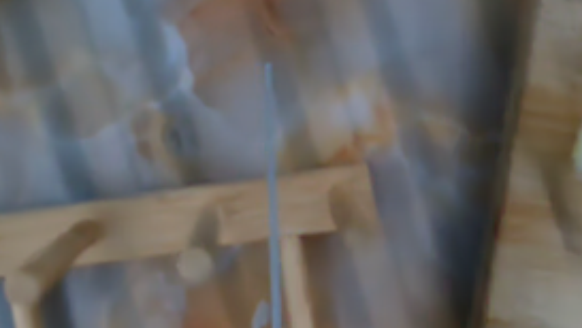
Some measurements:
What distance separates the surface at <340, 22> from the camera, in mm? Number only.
341
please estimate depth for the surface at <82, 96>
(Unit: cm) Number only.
34.2
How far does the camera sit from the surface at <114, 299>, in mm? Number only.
348
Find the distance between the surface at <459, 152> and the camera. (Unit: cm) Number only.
34.6
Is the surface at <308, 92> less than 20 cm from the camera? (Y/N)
N.
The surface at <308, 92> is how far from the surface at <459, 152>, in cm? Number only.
5.9
